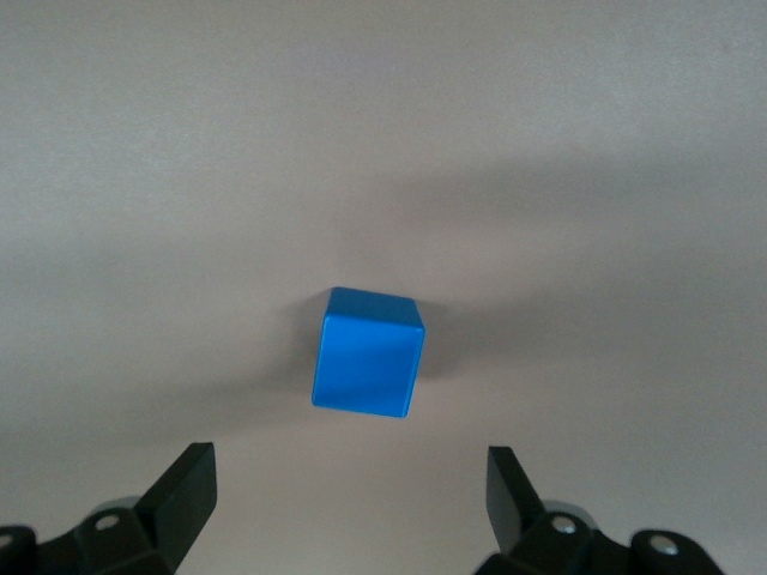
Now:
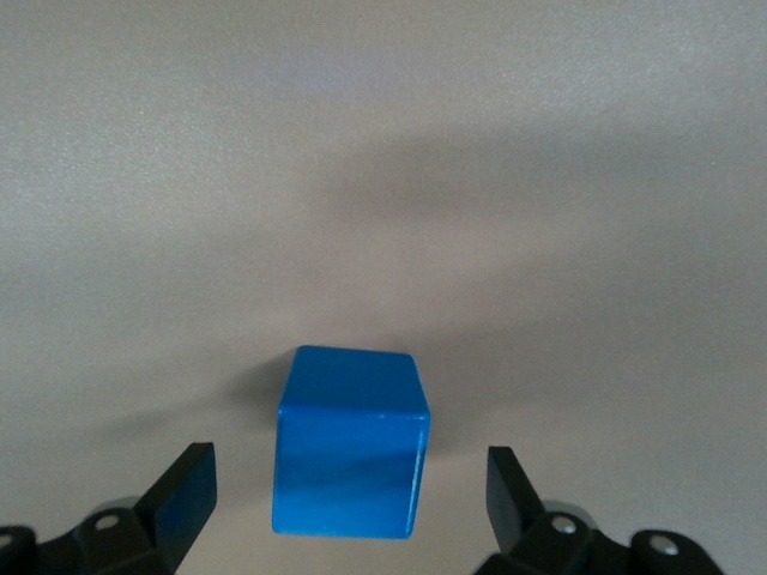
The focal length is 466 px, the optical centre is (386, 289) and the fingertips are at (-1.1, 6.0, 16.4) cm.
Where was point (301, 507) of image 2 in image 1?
[334, 386]
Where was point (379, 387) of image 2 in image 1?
[390, 311]
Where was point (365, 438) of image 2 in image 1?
[380, 340]
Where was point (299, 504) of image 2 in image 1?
[332, 384]
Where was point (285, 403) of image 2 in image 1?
[327, 313]
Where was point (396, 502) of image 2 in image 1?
[397, 388]
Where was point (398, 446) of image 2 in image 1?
[401, 347]
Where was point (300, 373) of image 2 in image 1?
[336, 299]
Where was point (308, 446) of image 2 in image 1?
[341, 342]
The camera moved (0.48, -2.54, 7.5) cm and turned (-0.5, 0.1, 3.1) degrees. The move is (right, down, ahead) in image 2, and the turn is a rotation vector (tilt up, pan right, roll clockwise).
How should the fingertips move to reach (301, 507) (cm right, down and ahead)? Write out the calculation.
Match in image 1: (334, 386)
Lens distortion: small
With the camera's turn undone = (334, 386) rotated by (0.5, -0.1, -3.1) degrees = (338, 384)
Disparity in y = 384 - 507 = -123 px
Pixels from centre = 384 - 289 = 95 px
Depth = (focal length * move down - pixels from centre * move ahead) / disparity = (466 * (-2.54) - 95 * 7.5) / (-123) = (-1183.64 - 712.5) / (-123) = -1896.14 / (-123) = 15.4 cm
Right of the camera = (x - centre x) * depth / focal length = (301 - 386) * 15.4 / 466 = -2.8 cm
Down from the camera = (y - centre y) * depth / focal length = (507 - 289) * 15.4 / 466 = 7.2 cm
From the fingertips = (right, down, depth) - fingertips = (-2.8, 7.2, 15.4) - (-1.1, 6.0, 16.4) = (-1.7, 1.2, -1.0) cm
Would the fingertips close on that exact spot? maybe
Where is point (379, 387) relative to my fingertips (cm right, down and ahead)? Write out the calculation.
Match in image 1: (390, 311)
Lens distortion: small
With the camera's turn undone = (390, 311) rotated by (0.5, -0.1, -3.1) degrees = (390, 307)
Disparity in y = 307 - 387 = -80 px
Pixels from centre = 307 - 289 = 18 px
Depth = (focal length * move down - pixels from centre * move ahead) / disparity = (466 * (-2.54) - 18 * 7.5) / (-80) = (-1183.64 - 135) / (-80) = -1318.64 / (-80) = 16.5 cm
Right of the camera = (x - centre x) * depth / focal length = (379 - 386) * 16.5 / 466 = -0.2 cm
Down from the camera = (y - centre y) * depth / focal length = (387 - 289) * 16.5 / 466 = 3.5 cm
From the fingertips = (right, down, depth) - fingertips = (-0.2, 3.5, 16.5) - (-1.1, 6.0, 16.4) = (0.9, -2.5, 0.1) cm
Would the fingertips close on that exact spot? no
